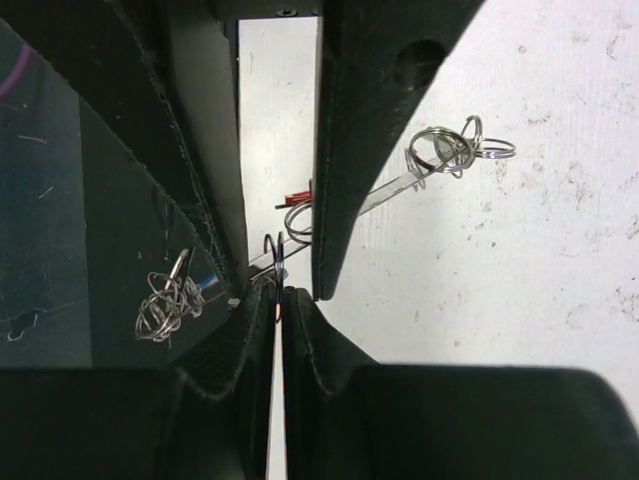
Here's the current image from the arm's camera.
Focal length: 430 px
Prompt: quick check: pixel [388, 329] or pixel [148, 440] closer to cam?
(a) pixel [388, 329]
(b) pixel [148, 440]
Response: (b) pixel [148, 440]

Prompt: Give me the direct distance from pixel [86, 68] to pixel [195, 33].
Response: 23 mm

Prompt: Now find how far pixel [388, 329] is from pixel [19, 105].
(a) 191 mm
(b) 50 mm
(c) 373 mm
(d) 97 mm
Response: (c) 373 mm

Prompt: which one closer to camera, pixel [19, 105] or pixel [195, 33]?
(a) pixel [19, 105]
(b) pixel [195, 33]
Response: (b) pixel [195, 33]

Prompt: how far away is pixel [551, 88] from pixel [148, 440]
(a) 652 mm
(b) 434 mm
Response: (b) 434 mm

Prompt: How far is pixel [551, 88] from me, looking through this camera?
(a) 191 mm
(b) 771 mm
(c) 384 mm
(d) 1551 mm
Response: (c) 384 mm

